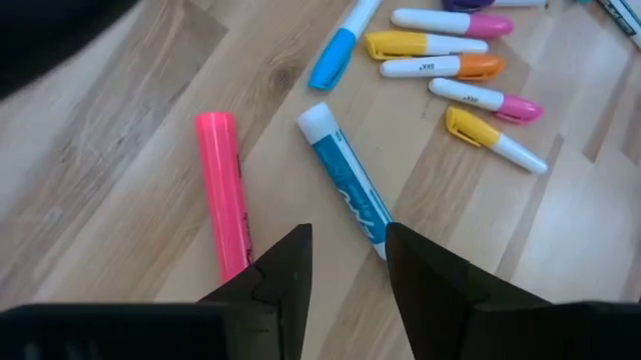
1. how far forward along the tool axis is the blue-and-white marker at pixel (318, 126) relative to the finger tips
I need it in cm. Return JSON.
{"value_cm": 6.9}
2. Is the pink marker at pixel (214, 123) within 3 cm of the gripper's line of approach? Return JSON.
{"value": false}
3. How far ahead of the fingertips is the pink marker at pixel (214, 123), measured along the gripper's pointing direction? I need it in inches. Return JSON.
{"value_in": 2.1}
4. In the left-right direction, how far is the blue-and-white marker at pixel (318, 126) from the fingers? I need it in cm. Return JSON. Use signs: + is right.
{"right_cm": -1.2}
